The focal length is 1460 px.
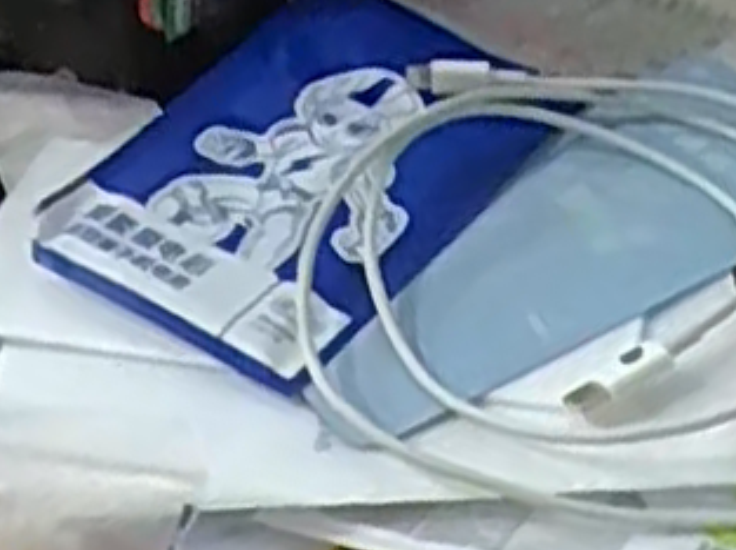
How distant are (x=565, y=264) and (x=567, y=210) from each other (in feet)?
0.065

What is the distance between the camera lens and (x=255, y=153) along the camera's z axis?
380mm

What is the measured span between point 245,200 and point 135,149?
3.4 centimetres

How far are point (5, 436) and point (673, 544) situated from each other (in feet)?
0.436

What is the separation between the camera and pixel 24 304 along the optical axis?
349mm

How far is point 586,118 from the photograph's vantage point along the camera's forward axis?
0.399m

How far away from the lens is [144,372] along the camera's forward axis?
1.068 feet

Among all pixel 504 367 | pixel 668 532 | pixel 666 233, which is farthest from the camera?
pixel 666 233

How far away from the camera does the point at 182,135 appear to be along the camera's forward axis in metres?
0.385

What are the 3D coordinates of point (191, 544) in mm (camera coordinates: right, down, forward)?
(-35, 54, 293)

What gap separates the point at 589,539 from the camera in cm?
28.5

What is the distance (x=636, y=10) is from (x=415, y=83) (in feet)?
0.254

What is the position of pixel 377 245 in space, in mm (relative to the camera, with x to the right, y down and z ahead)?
(2, -7, 356)

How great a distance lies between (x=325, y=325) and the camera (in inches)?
13.11

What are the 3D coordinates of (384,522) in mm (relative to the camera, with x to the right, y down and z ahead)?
(3, 50, 294)

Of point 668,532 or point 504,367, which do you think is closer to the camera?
point 668,532

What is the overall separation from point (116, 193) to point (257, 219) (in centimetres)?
3.6

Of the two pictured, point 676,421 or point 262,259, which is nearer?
point 676,421

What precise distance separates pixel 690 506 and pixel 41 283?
160 millimetres

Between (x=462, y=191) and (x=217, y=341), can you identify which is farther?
(x=462, y=191)

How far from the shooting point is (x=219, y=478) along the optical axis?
11.47 inches

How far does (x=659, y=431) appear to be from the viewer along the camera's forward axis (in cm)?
30.0

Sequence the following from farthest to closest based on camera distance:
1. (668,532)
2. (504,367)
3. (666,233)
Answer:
(666,233), (504,367), (668,532)
